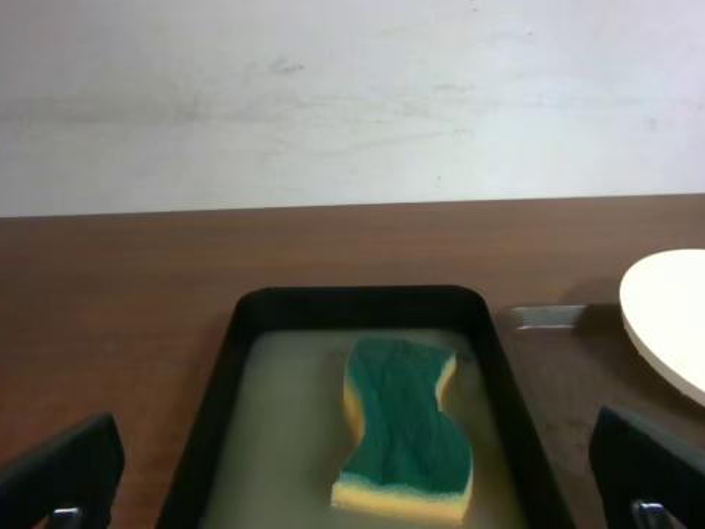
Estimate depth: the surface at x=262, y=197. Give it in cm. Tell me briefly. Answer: It's roughly 61.7 cm from the lens.
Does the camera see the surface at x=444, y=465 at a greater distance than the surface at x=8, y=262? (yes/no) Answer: no
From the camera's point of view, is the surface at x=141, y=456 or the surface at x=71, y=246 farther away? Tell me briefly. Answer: The farther one is the surface at x=71, y=246.
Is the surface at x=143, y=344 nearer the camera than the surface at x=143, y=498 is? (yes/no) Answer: no
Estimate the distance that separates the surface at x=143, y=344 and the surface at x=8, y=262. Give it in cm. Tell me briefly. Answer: 24.4 cm or so.
